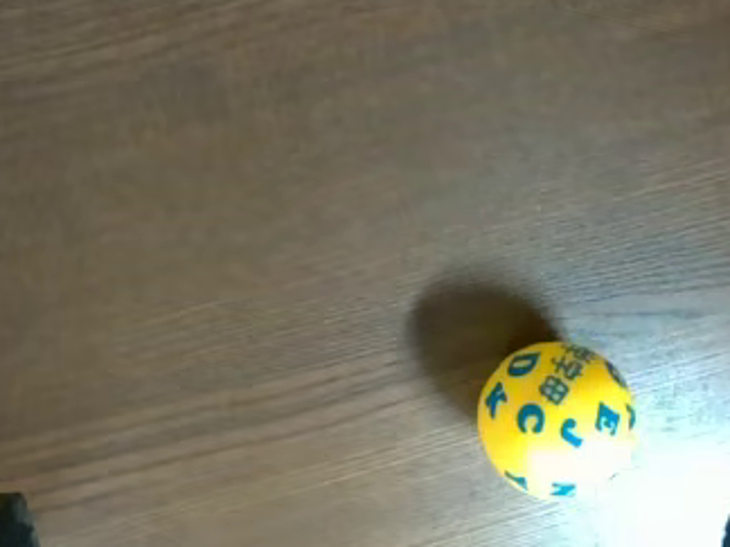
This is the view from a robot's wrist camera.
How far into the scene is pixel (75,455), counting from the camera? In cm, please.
32.6 centimetres
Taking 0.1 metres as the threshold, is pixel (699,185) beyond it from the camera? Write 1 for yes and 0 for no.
1
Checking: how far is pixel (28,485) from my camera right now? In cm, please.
32.6 centimetres
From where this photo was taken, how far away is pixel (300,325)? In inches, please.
12.8 inches
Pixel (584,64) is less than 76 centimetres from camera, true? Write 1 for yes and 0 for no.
1
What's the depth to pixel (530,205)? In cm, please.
32.4 centimetres
